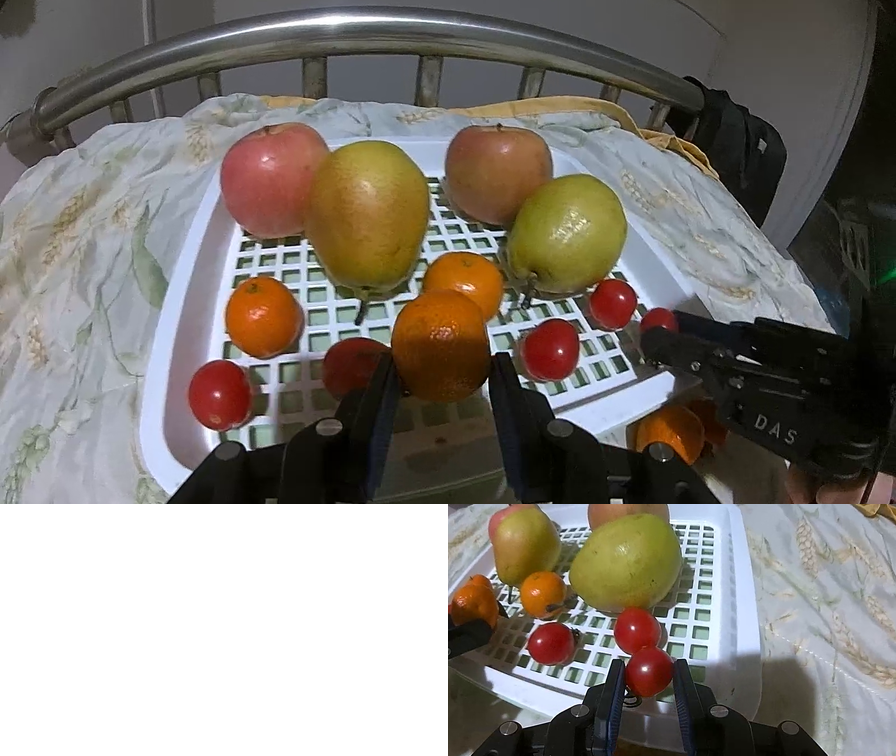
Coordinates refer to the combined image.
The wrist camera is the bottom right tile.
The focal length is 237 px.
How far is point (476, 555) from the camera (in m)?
0.320
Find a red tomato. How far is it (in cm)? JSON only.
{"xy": [648, 671], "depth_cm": 11.3}
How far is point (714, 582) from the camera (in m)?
0.190
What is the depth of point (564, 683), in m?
0.147
